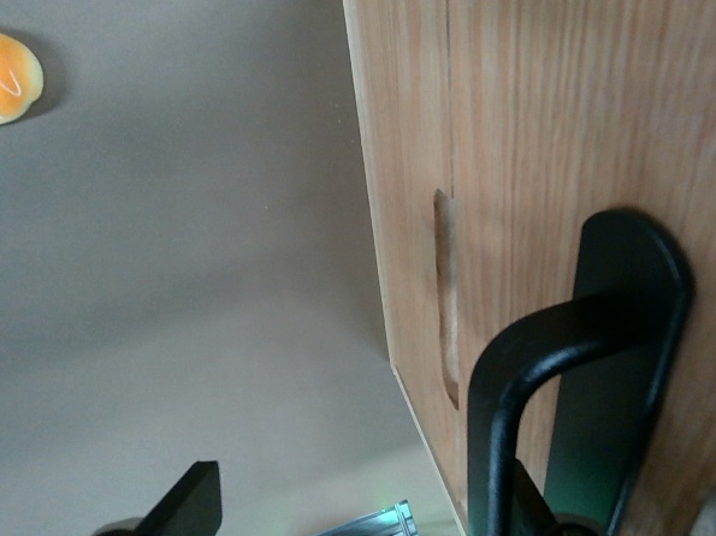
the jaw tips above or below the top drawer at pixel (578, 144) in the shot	Below.
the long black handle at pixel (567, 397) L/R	Right.
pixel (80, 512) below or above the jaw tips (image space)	Below.
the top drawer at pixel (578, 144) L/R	Right.
